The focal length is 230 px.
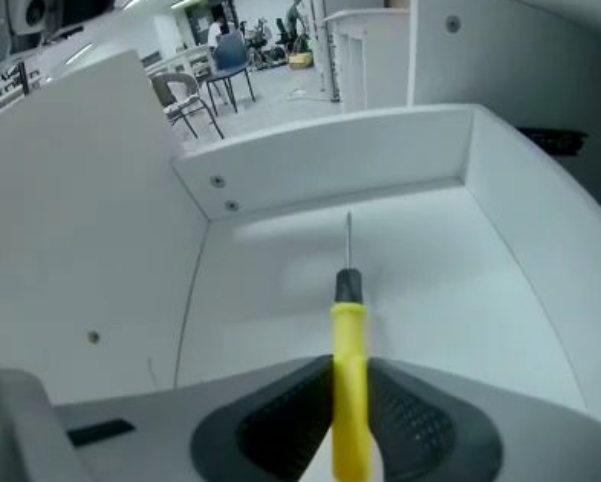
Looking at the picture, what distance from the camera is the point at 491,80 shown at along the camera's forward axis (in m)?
0.15

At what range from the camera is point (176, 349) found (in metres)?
0.18

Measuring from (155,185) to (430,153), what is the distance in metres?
0.25

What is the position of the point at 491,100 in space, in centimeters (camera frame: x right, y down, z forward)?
(18.8, -15.3, 16.6)

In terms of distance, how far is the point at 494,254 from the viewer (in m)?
0.15

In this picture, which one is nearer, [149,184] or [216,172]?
[149,184]

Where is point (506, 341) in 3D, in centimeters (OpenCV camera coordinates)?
(13.8, 7.1, 10.9)

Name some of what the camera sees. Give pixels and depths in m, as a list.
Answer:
- drawer (490, 294): 0.132 m

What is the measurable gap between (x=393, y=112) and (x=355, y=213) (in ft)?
0.32

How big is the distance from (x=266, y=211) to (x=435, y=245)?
168 millimetres

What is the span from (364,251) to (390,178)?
0.08m

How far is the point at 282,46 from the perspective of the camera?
408.2 centimetres

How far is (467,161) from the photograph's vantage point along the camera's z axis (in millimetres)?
184

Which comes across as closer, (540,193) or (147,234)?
(540,193)

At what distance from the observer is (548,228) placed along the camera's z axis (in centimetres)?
10.1

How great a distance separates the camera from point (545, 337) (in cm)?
9.8

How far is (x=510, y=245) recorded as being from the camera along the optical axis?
0.470 ft

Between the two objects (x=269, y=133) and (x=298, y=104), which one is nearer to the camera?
(x=269, y=133)
